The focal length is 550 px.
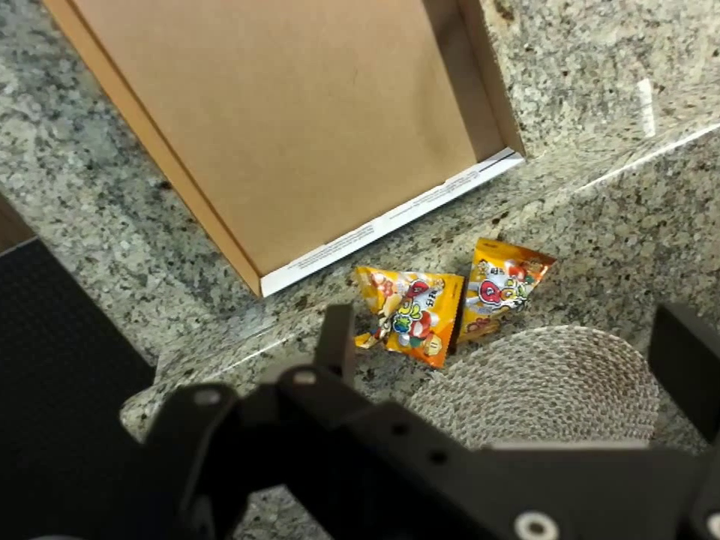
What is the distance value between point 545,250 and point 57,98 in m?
0.47

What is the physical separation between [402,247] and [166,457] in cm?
49.8

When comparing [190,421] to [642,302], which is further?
[642,302]

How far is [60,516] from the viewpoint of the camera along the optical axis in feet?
5.58

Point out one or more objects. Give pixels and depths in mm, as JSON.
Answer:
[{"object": "shallow box", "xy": [280, 121], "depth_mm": 553}]

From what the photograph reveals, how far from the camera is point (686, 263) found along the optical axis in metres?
0.60

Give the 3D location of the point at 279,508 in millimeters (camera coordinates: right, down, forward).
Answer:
(-90, 269, 629)

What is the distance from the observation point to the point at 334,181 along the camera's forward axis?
590 mm

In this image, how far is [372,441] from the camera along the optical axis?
0.09 metres

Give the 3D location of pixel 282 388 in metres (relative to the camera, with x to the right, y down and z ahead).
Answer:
(-0.015, 0.024, 0.113)

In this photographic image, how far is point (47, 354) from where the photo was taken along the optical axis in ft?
4.78

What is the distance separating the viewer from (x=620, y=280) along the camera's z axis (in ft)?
1.92

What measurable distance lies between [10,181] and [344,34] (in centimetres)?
33.7

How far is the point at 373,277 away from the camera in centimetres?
50.4

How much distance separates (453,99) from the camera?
57.5 centimetres

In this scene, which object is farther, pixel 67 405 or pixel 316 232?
pixel 67 405

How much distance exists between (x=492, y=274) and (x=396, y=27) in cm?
25.8
